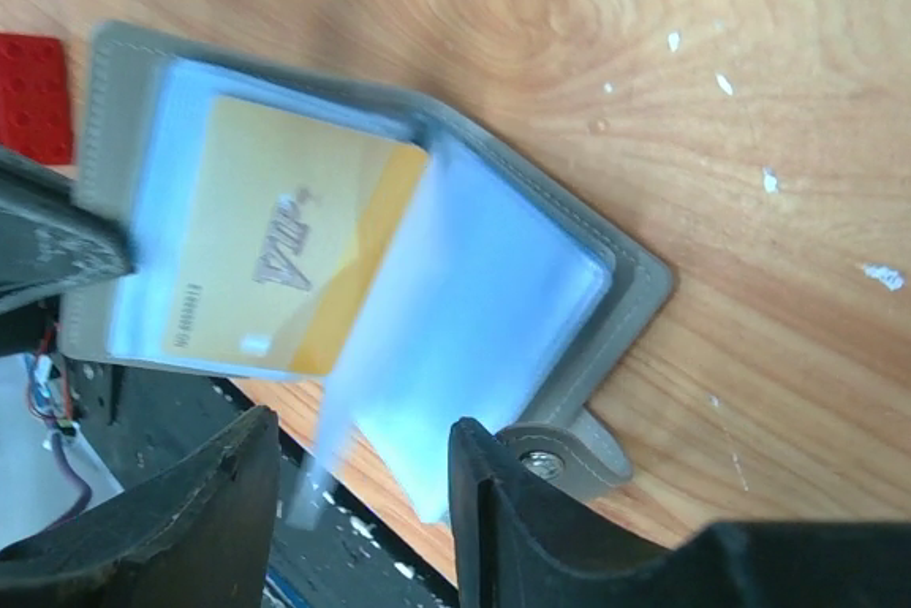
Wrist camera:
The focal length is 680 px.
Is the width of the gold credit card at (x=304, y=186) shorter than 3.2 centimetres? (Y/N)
N.

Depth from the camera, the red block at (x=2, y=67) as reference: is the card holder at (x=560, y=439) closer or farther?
Closer.

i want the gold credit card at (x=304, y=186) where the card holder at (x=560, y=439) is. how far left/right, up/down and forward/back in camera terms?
Right: 6.3 centimetres, down: 6.2 centimetres, forward: 0.2 centimetres.

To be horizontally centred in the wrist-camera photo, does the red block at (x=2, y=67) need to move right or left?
Right.

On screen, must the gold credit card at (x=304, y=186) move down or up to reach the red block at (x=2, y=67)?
Up.

